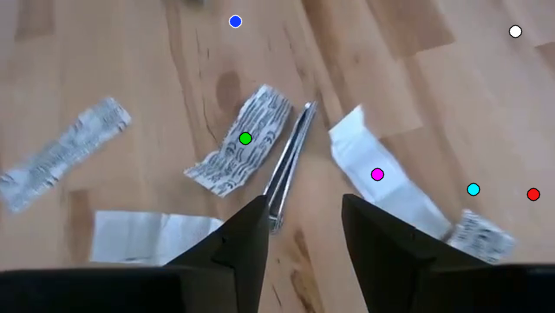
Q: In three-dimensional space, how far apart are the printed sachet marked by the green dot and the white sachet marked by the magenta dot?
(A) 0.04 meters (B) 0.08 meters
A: B
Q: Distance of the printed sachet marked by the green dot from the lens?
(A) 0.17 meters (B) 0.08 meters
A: A
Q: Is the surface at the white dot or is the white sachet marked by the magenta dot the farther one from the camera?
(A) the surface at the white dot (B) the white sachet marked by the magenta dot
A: A
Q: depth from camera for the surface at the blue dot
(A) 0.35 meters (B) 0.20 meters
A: B
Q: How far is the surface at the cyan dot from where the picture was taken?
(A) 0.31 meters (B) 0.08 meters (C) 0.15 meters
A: C
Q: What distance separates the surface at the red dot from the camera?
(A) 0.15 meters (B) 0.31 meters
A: A
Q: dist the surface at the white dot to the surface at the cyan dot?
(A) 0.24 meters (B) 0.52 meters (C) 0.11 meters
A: C
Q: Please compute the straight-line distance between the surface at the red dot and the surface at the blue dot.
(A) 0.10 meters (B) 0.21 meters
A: B
